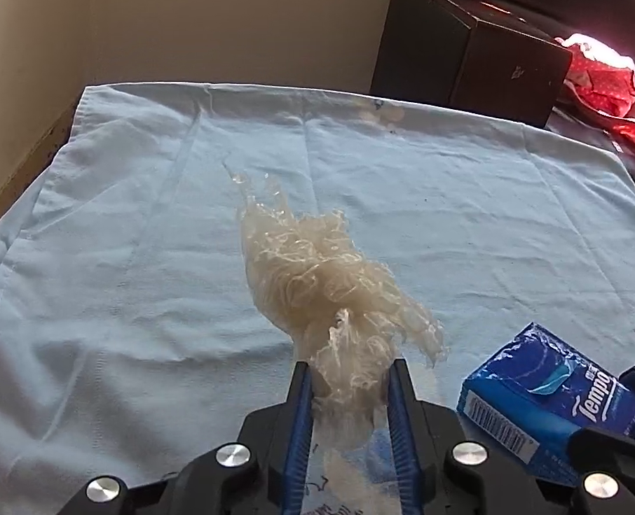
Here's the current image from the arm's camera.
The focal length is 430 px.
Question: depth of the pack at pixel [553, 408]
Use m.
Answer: 0.138 meters

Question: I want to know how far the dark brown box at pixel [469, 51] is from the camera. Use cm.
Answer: 56.8 centimeters

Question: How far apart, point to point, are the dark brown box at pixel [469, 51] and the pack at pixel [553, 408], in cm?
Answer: 58.3 centimeters

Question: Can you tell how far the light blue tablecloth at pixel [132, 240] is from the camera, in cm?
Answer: 22.5 centimeters

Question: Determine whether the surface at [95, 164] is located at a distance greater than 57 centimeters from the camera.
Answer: no

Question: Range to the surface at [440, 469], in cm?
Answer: 7.5 centimeters

